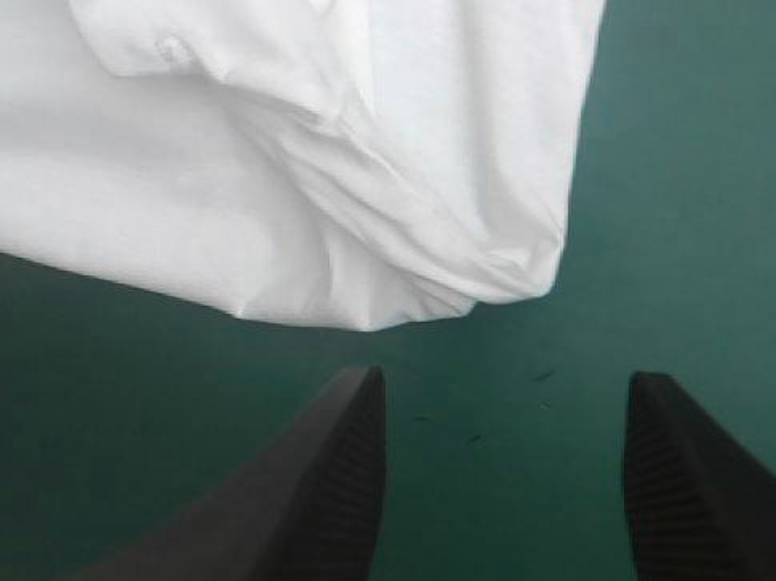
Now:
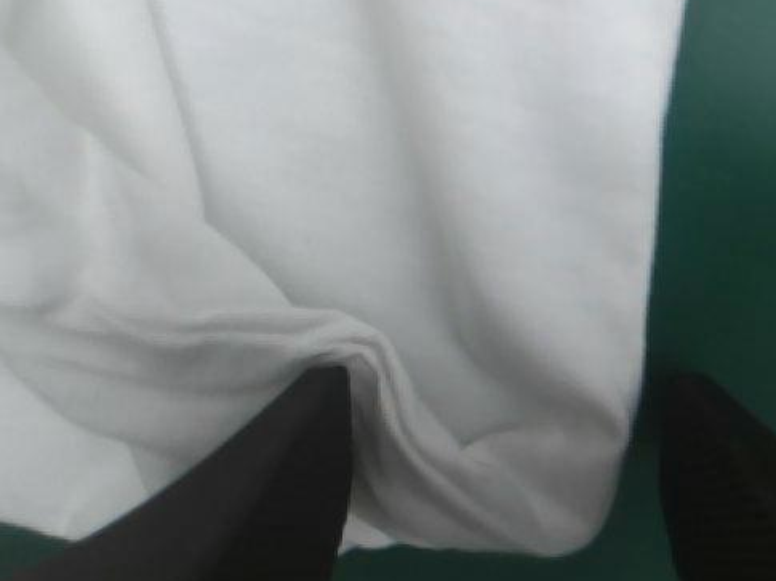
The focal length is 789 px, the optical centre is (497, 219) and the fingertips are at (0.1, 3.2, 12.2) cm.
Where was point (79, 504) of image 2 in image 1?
[255, 294]
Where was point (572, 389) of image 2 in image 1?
[534, 219]
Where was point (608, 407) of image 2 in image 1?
[552, 230]
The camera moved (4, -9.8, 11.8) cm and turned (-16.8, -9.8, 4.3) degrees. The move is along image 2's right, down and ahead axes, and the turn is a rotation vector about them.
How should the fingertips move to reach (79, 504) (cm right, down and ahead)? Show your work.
Same point in image 1: (255, 294)
Lens distortion: small
Corrected for the turn = (255, 294) rotated by (16.8, 9.8, -4.3) degrees = (393, 74)
Parallax in y = 74 − 504 = -430 px
Pixels from centre = 74 − 219 = -145 px
Depth = (focal length × move down − pixels from centre × move ahead) ÷ parallax = (789 × (-9.8) − (-145) × 11.8) ÷ (-430) = (-7732.2 − (-1711)) ÷ (-430) = -6021.2 ÷ (-430) = 14.0 cm
Right of the camera = (x − centre x) × depth ÷ focal length = (79 − 497) × 14.0 ÷ 789 = -7.4 cm
Down from the camera = (y − centre y) × depth ÷ focal length = (504 − 219) × 14.0 ÷ 789 = 5.1 cm
Offset = (right, down, depth) − fingertips = (-7.4, 5.1, 14.0) − (0.1, 3.2, 12.2) = (-7.5, 1.9, 1.8) cm
Between the fingers? no
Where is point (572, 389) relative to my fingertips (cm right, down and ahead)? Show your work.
Same point in image 1: (534, 219)
Lens distortion: small
Corrected for the turn = (534, 219) rotated by (16.8, 9.8, -4.3) degrees = (668, -31)
Parallax in y = -31 − 389 = -420 px
Pixels from centre = -31 − 219 = -250 px
Depth = (focal length × move down − pixels from centre × move ahead) ÷ parallax = (789 × (-9.8) − (-250) × 11.8) ÷ (-420) = (-7732.2 − (-2950)) ÷ (-420) = -4782.2 ÷ (-420) = 11.4 cm
Right of the camera = (x − centre x) × depth ÷ focal length = (572 − 497) × 11.4 ÷ 789 = 1.1 cm
Down from the camera = (y − centre y) × depth ÷ focal length = (389 − 219) × 11.4 ÷ 789 = 2.5 cm
Offset = (right, down, depth) − fingertips = (1.1, 2.5, 11.4) − (0.1, 3.2, 12.2) = (1.0, -0.7, -0.8) cm
Between the fingers? maybe
